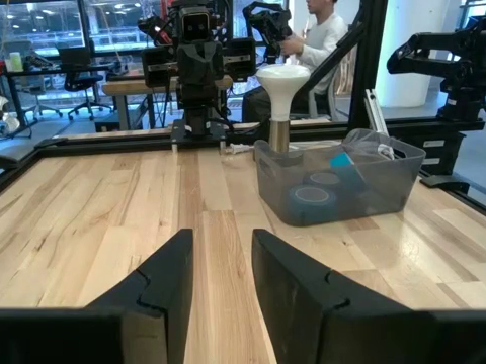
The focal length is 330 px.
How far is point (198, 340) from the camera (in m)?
0.276
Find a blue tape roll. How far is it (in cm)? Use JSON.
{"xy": [312, 210], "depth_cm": 41.7}
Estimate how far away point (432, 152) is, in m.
0.747
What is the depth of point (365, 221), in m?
0.425
